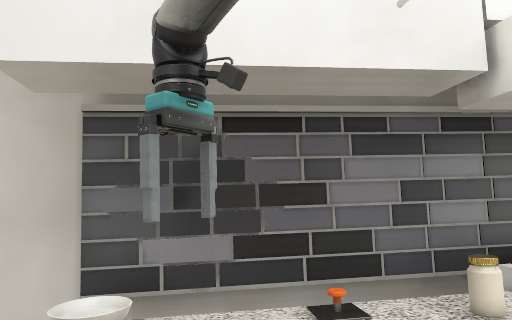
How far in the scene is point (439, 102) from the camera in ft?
4.629

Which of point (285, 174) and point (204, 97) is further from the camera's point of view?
point (285, 174)

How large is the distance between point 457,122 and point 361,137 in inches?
14.45

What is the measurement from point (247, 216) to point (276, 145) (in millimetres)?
248

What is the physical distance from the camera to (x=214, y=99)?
1.286 meters

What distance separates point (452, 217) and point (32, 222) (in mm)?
1368

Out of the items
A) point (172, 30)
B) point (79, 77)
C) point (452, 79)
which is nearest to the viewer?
point (172, 30)

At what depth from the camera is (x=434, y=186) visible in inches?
51.46

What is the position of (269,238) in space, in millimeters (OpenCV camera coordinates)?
(43, 249, 1204)

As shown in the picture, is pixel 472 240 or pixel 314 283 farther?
pixel 472 240

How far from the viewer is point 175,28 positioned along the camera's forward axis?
429 millimetres

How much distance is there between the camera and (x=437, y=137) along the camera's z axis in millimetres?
1328

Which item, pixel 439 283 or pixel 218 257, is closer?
pixel 218 257

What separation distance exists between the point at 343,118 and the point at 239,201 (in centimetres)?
45.0

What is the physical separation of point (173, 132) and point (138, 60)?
412 millimetres

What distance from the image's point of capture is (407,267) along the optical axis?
126.2 cm

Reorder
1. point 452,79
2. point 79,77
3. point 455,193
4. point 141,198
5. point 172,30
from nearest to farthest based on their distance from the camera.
point 172,30 → point 79,77 → point 452,79 → point 141,198 → point 455,193

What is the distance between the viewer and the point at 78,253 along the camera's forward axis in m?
1.171

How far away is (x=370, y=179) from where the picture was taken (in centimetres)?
128.0

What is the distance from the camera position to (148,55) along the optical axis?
826 millimetres

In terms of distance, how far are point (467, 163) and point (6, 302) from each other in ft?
5.107

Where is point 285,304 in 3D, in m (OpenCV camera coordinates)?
(0.097, 0.476, 1.249)

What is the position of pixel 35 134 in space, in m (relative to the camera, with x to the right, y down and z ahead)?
(-0.691, -0.080, 1.189)
